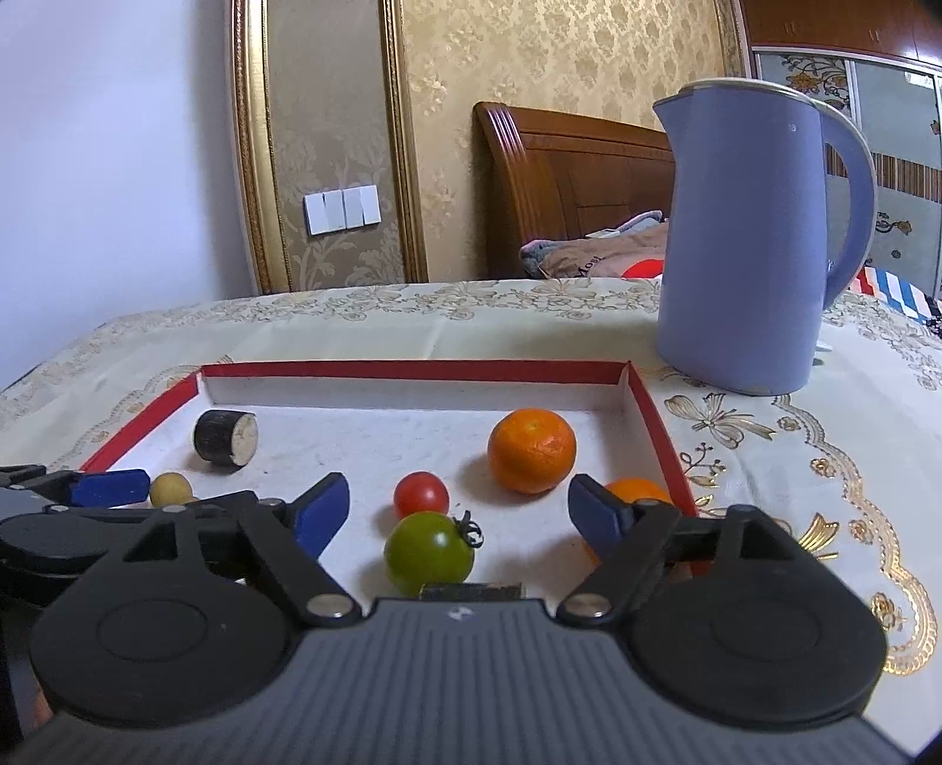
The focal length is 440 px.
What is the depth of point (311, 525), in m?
0.106
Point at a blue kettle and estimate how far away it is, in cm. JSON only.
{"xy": [750, 277], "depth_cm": 25.2}
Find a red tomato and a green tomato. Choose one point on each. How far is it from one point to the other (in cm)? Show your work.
Red tomato: pixel (420, 492), depth ~ 18.6 cm
Green tomato: pixel (430, 548), depth ~ 14.8 cm
Difference in the image plane ~ 1.2 cm
Depth difference = 18.6 - 14.8 = 3.8 cm
Straight-line distance = sqrt(difference in the image plane**2 + depth difference**2) = sqrt(1.2**2 + 3.8**2) = 4.0 cm
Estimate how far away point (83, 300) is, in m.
0.675
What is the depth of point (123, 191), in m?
0.668
